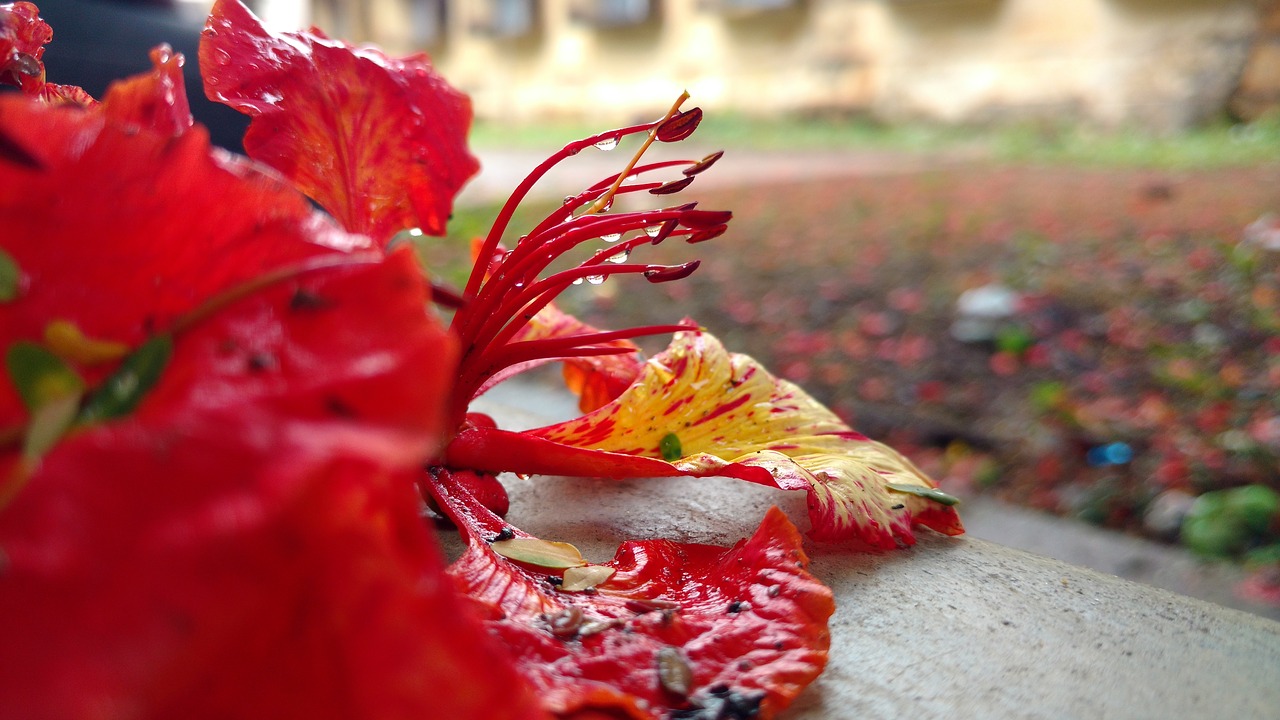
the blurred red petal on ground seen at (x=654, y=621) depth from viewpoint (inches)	4.8
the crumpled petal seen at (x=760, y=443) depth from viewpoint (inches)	6.2
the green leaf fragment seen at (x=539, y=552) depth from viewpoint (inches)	5.4
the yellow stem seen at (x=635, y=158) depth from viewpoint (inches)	5.6
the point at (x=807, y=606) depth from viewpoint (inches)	4.9
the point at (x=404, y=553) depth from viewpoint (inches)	3.5
